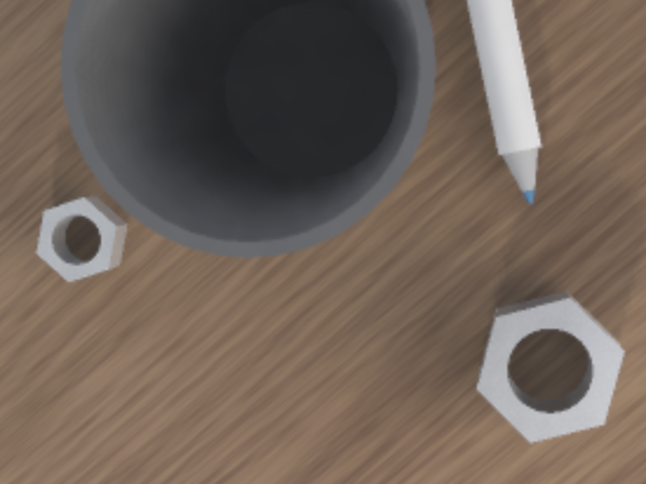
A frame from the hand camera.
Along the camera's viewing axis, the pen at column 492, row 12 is 31 cm out.
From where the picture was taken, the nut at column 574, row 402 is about 31 cm away.
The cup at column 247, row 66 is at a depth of 33 cm.
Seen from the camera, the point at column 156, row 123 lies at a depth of 28 cm.
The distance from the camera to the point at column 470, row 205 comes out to 32 cm.
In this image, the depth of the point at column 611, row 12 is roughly 32 cm.
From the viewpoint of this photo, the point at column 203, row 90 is 31 cm away.
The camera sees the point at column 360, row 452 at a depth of 33 cm.
